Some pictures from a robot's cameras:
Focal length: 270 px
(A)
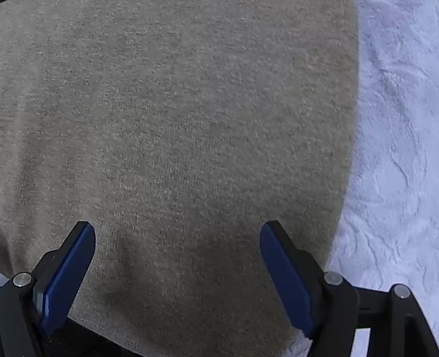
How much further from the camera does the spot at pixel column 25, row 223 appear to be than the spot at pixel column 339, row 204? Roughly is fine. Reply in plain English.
The spot at pixel column 25, row 223 sits 2cm further back.
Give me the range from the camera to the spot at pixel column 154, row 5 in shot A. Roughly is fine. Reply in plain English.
13cm or so.
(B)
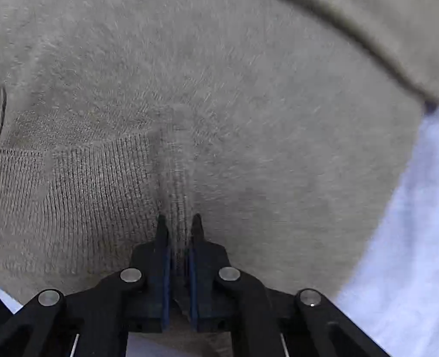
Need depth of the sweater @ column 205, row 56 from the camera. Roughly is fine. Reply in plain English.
The sweater @ column 205, row 56 sits about 13cm away.
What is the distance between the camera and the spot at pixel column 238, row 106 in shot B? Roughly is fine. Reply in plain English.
It's about 13cm away.
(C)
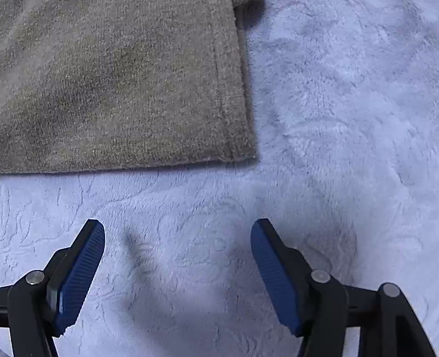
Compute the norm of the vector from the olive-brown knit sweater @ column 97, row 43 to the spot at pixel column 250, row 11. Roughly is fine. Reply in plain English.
About 9cm apart.
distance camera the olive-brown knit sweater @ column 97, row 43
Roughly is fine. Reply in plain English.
It's roughly 11cm from the lens.
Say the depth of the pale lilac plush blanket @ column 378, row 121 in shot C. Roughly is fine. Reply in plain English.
I'd estimate 13cm.
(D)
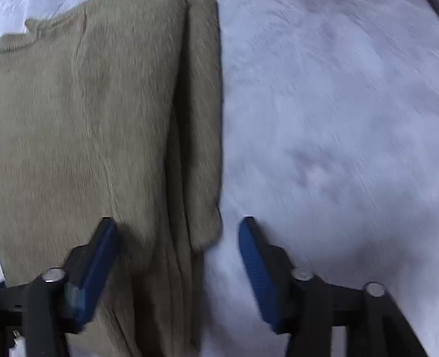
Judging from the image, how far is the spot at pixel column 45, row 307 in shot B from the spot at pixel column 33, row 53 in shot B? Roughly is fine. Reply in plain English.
The distance is about 14cm.
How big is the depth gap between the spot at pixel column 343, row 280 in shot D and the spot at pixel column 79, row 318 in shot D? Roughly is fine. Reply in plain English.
Something like 5cm.
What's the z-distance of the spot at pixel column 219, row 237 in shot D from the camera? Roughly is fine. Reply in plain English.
It's 13cm away.
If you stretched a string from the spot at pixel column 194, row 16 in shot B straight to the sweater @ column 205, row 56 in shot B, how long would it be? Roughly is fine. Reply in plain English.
3cm
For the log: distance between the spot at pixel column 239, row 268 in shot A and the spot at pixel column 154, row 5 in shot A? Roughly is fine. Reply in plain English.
It's about 17cm.
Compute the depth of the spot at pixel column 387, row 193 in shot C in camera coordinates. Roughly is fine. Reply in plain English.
The depth is 13cm.
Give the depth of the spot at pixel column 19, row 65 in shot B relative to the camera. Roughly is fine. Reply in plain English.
12cm, roughly.
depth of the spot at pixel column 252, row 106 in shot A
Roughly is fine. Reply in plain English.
About 14cm from the camera.
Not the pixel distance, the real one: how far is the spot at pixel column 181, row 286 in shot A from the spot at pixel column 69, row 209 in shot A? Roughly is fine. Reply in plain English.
9cm
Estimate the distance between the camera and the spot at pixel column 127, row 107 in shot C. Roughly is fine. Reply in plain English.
12cm, roughly.
